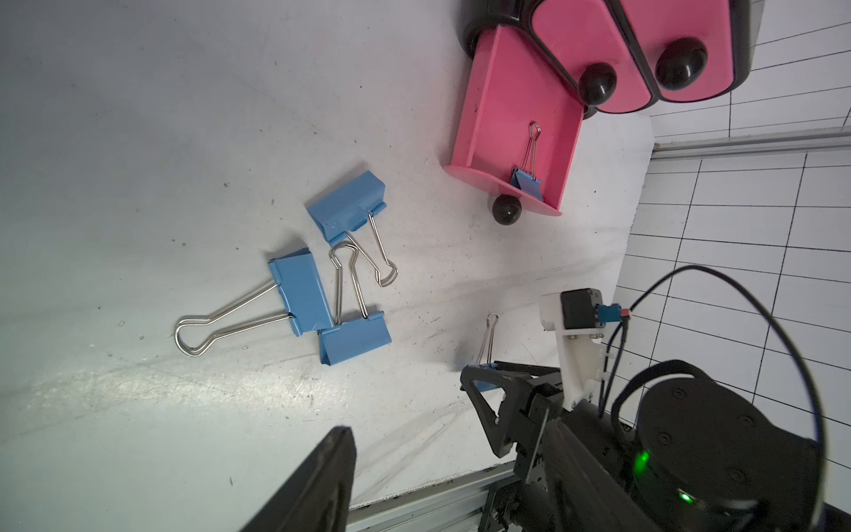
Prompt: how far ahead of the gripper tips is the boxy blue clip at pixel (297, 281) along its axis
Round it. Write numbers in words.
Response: four inches

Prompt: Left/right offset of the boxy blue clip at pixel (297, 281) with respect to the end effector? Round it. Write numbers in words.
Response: four inches to the left

